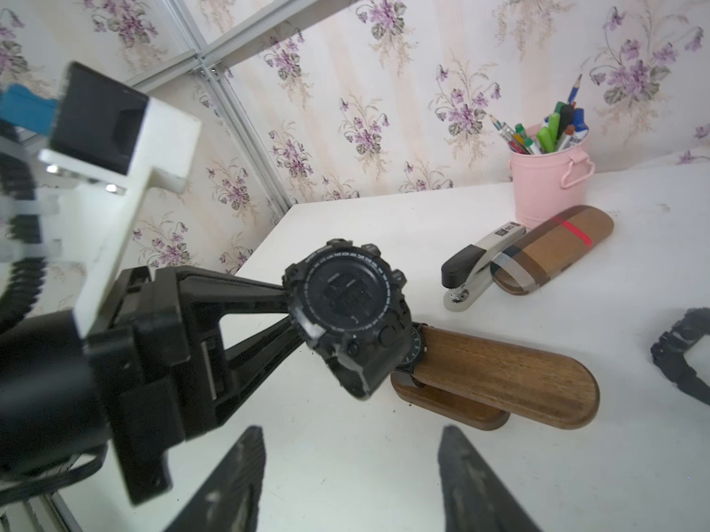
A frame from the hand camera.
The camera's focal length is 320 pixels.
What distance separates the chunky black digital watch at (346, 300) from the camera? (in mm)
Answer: Approx. 136 mm.
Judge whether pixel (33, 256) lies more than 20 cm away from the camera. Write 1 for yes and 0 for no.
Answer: 0
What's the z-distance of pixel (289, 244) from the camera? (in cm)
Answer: Approx. 74.0 cm.
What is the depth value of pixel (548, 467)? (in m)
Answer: Approx. 0.281 m.
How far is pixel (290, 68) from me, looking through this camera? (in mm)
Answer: Approx. 667 mm.
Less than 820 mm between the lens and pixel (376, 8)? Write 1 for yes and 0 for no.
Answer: 1
